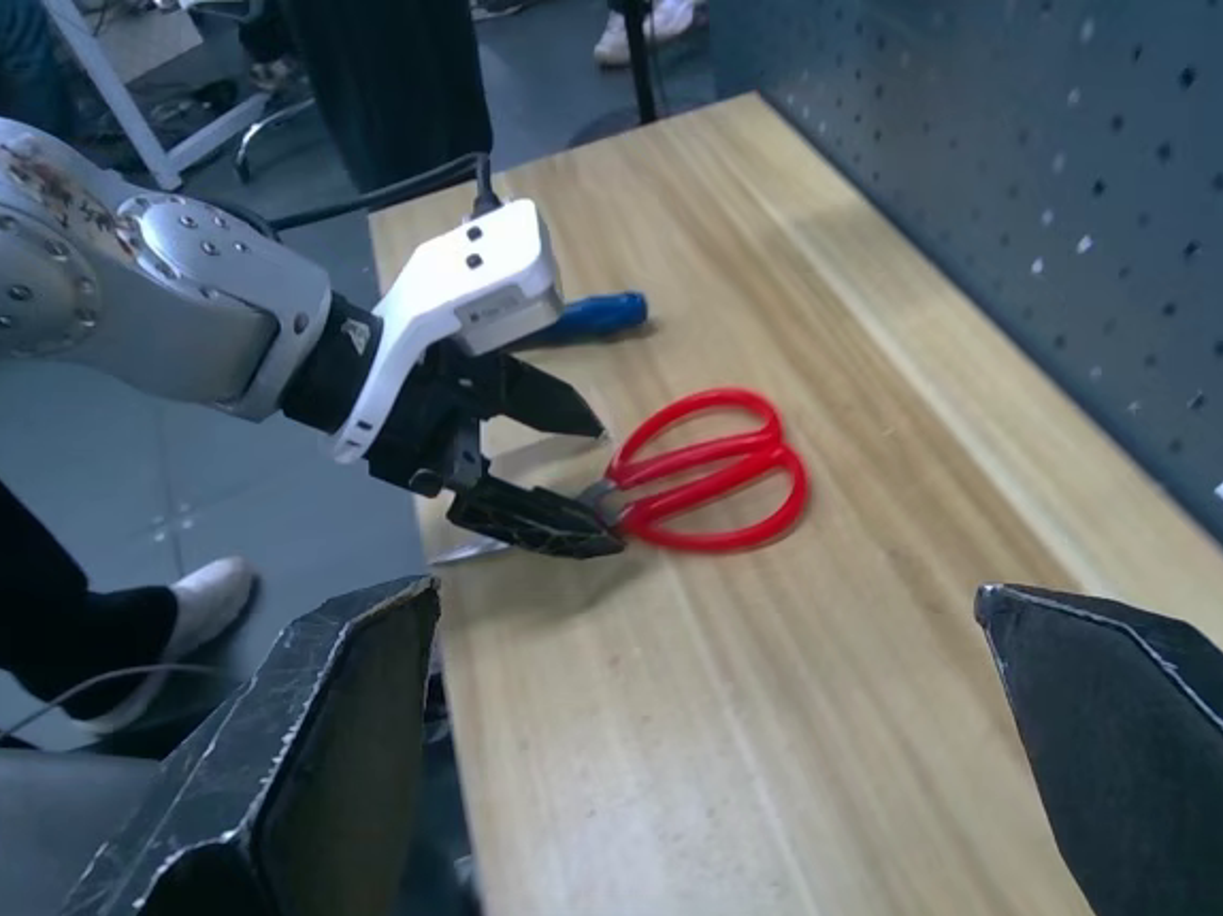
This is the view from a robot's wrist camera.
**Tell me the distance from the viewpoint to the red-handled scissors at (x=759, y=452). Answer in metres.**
0.350m.

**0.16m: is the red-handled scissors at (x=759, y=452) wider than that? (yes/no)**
No.

